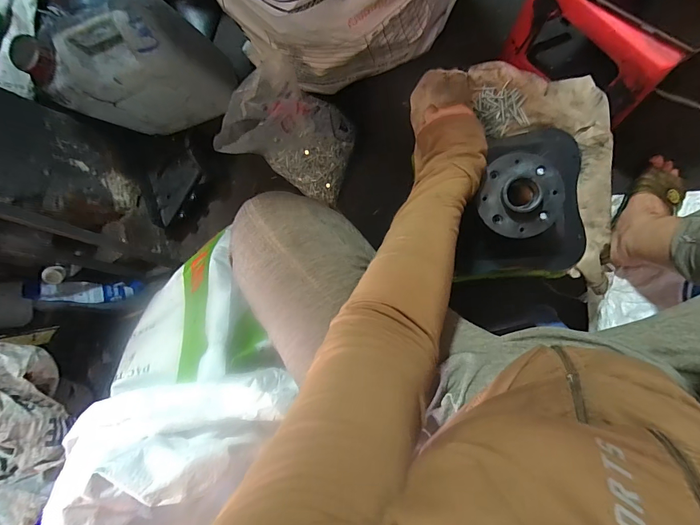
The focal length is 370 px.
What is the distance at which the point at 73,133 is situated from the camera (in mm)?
749

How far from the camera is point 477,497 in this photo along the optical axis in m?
0.149

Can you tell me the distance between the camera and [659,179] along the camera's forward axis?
645 millimetres

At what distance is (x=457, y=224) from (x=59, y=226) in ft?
2.004

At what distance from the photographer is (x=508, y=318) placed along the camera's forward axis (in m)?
0.657

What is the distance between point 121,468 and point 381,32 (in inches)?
24.71

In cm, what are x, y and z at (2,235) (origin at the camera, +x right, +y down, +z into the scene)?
(-56.3, -4.5, 63.4)

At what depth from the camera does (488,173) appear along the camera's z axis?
1.395ft

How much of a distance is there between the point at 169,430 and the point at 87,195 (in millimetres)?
577

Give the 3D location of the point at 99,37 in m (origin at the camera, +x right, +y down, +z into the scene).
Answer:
(-0.392, -0.354, 0.600)

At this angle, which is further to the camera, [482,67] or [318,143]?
[318,143]

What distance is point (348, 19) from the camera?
0.514 meters

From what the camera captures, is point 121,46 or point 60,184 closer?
point 121,46

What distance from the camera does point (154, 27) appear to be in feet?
1.890

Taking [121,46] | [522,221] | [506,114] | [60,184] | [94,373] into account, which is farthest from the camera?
[94,373]

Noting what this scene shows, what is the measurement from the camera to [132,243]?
2.652 feet

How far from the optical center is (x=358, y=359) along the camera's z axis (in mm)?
261

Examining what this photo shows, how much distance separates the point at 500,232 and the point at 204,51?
636 millimetres

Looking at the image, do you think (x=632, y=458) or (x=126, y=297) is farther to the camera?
(x=126, y=297)

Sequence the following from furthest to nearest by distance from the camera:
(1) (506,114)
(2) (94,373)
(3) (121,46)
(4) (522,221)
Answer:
(2) (94,373)
(3) (121,46)
(1) (506,114)
(4) (522,221)

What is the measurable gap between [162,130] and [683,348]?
963 mm

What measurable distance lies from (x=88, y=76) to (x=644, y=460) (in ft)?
2.619

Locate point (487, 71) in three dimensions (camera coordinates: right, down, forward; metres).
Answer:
(0.186, -0.255, 0.484)
